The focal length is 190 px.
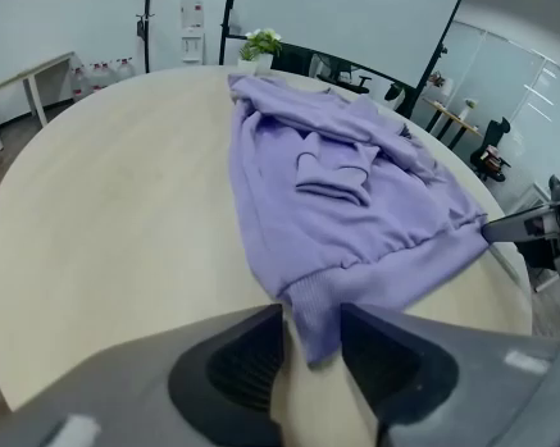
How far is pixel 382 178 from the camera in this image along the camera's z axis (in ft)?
0.64

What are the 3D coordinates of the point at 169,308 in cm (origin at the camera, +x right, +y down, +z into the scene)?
(-6.5, 4.9, 10.4)

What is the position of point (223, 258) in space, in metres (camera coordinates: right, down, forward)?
(-0.038, 0.023, 0.129)

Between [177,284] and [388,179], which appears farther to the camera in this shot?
[388,179]

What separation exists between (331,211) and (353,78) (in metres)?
3.59

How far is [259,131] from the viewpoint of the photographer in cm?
23.4

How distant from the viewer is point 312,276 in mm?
109

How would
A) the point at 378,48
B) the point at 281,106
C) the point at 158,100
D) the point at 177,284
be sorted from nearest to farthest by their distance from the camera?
the point at 177,284
the point at 281,106
the point at 158,100
the point at 378,48

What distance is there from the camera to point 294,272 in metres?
0.11

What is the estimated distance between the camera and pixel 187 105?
0.951ft

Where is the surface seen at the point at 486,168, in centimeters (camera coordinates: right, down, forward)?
(284.3, -74.1, 173.1)

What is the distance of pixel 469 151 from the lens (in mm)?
2092

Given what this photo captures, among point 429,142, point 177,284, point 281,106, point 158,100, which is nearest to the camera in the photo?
point 177,284

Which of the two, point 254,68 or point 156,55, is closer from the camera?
point 254,68

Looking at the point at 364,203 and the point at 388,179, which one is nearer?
the point at 364,203

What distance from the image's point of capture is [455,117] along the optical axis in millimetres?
1609

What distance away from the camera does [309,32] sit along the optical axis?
0.76m

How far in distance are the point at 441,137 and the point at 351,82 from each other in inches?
67.74

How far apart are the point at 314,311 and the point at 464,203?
270mm

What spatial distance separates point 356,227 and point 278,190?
0.07 metres

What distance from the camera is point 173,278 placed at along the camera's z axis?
4.54 inches

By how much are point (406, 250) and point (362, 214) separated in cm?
4.9

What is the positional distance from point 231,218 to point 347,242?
90mm
